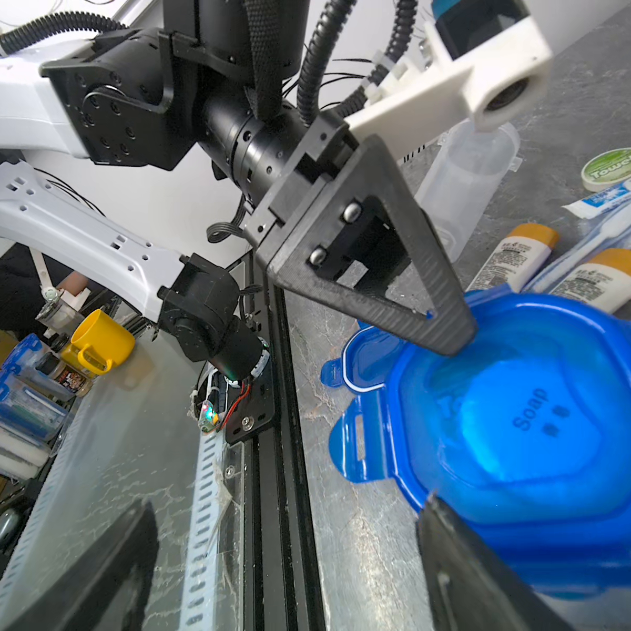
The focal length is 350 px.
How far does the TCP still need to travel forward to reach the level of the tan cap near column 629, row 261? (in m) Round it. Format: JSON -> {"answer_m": 0.17}
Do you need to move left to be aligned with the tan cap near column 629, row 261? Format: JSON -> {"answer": false}
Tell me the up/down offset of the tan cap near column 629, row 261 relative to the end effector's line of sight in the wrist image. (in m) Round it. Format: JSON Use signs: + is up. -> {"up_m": 0.01}
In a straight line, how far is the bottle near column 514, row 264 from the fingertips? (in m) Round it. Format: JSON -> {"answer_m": 0.30}
